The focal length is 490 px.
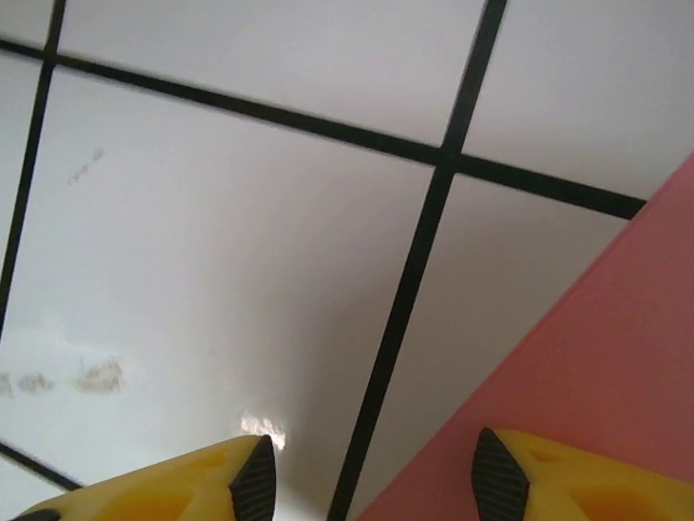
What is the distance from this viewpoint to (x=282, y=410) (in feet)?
0.34

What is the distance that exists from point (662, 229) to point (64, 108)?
0.429 ft

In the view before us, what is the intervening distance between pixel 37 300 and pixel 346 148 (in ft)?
0.29

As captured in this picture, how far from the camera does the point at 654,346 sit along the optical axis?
81 mm

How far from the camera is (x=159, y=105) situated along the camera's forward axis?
0.11m

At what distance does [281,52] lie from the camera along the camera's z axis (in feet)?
0.34

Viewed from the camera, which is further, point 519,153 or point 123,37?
point 123,37

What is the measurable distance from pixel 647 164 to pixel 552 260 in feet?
0.07

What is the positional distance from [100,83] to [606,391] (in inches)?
4.95

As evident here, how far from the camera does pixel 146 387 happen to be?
0.12 meters

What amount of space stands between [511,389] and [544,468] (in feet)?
0.06

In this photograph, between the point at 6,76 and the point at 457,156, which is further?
the point at 6,76

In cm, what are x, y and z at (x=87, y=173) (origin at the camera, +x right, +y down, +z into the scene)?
(-6.1, -2.0, 11.9)

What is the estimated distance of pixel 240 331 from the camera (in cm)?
10.7

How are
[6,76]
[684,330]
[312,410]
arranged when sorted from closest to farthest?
[684,330]
[312,410]
[6,76]

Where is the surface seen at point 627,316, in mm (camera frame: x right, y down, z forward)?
(49, 10, 83)

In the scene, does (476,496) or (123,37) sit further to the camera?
(123,37)

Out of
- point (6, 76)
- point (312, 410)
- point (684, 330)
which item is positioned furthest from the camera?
point (6, 76)

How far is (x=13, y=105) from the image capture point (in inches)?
4.93

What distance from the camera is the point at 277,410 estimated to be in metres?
0.10

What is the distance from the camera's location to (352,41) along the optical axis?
9.7 cm

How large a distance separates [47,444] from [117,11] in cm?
10.6

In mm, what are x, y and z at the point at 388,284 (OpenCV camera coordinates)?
(8, 5, 96)
